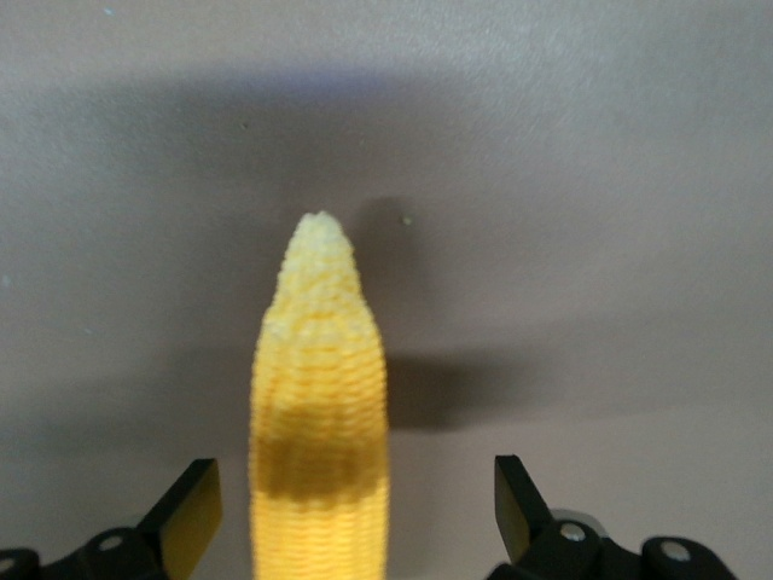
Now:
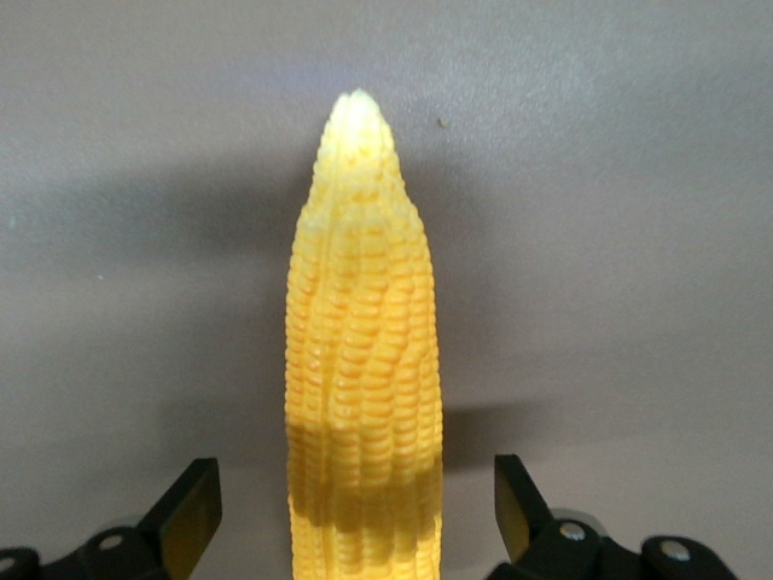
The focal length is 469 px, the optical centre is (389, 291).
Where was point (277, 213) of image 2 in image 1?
[252, 284]
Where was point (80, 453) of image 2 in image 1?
[74, 473]
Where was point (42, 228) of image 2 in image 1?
[31, 286]
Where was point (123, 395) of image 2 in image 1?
[112, 429]
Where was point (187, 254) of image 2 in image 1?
[168, 315]
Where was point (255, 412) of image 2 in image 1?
[232, 448]
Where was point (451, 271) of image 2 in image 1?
[413, 342]
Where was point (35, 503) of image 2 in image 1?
[35, 510]
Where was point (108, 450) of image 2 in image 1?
[99, 471]
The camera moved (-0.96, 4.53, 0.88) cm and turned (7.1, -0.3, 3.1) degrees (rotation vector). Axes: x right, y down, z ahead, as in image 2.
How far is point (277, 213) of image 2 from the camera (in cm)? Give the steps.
Same point in image 1: (252, 284)
Lens distortion: small
With the camera's turn undone = (252, 284) rotated by (-7.1, 0.3, -3.1) degrees = (255, 350)
Parallax in y = 350 − 213 = 137 px
Pixels from centre = 350 − 291 = 59 px
Depth = (focal length × move down − pixels from centre × move ahead) ÷ parallax = (469 × 4.53 − 59 × 0.88) ÷ 137 = (2124.57 − 51.92) ÷ 137 = 2072.65 ÷ 137 = 15.1 cm
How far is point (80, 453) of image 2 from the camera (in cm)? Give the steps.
Same point in image 1: (74, 473)
Lens distortion: small
With the camera's turn undone = (74, 473) rotated by (-7.1, 0.3, -3.1) degrees = (71, 561)
Parallax in y = 561 − 453 = 108 px
Pixels from centre = 561 − 291 = 270 px
Depth = (focal length × move down − pixels from centre × move ahead) ÷ parallax = (469 × 4.53 − 270 × 0.88) ÷ 108 = (2124.57 − 237.6) ÷ 108 = 1886.97 ÷ 108 = 17.5 cm
